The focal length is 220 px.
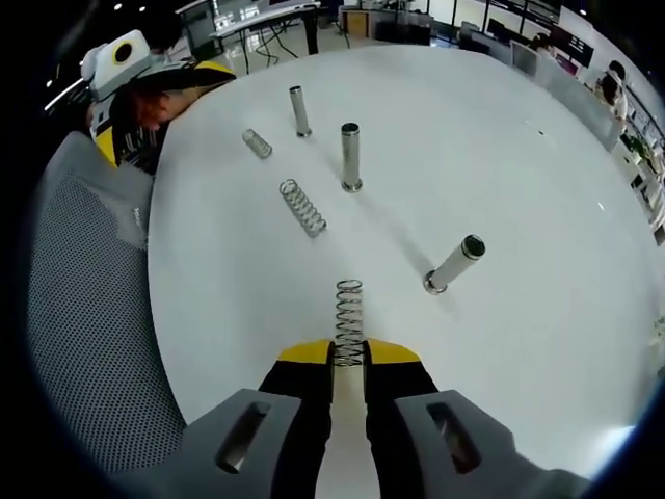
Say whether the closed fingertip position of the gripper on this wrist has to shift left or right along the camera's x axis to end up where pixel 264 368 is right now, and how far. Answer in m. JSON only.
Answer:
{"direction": "left", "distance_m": 0.051}

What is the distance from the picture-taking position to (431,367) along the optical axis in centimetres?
11.0

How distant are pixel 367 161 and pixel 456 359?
17.2cm

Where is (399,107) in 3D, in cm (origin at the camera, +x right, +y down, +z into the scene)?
(7.5, -17.8, 23.6)

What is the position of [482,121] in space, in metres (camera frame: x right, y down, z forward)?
(0.202, -0.179, 0.229)

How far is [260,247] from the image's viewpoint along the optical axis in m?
0.153

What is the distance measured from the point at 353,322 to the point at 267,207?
0.111 metres

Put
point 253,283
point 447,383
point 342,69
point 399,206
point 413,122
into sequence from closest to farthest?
1. point 447,383
2. point 253,283
3. point 399,206
4. point 413,122
5. point 342,69

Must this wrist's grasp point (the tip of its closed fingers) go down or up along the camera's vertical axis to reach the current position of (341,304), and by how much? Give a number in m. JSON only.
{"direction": "up", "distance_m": 0.026}

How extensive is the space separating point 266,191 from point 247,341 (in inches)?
4.77

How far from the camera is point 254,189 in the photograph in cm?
18.0

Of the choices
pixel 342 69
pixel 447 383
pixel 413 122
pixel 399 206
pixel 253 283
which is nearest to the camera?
pixel 447 383

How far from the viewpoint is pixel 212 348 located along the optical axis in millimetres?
120

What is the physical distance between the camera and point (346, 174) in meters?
0.159

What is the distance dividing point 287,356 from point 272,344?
0.133 feet

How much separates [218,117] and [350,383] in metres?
0.376

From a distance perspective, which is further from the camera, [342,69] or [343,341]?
[342,69]

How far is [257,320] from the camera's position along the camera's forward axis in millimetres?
129

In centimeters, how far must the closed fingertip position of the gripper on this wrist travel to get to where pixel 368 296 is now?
3.4

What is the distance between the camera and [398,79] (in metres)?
0.288

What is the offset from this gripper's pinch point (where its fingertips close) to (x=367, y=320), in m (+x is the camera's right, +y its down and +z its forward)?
(0.012, -0.017, 0.001)

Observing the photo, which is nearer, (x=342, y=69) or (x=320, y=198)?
(x=320, y=198)

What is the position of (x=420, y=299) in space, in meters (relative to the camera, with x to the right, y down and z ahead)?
(0.050, 0.034, 0.130)

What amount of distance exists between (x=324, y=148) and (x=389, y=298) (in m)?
0.152

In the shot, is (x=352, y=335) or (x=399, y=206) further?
(x=399, y=206)

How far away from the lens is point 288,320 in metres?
0.128

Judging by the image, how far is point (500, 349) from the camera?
0.108 m
